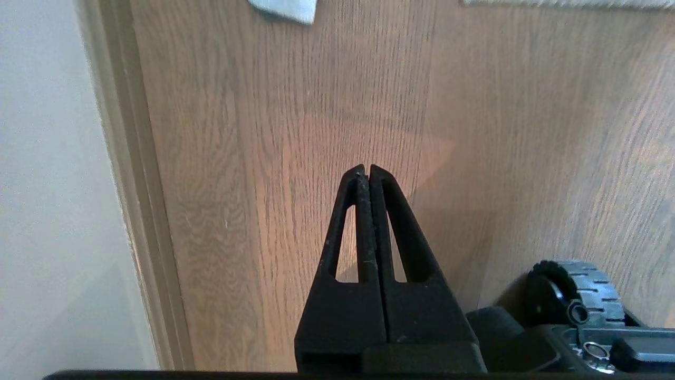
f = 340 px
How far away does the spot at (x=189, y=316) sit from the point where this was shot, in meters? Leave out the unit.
0.592
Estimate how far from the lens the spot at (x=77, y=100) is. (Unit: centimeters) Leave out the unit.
35.2
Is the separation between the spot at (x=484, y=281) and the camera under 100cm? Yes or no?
Yes.
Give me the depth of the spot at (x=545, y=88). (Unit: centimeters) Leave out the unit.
44.9
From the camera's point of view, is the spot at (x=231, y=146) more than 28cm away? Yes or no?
Yes.
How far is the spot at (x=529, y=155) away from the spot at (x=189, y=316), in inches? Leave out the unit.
23.7
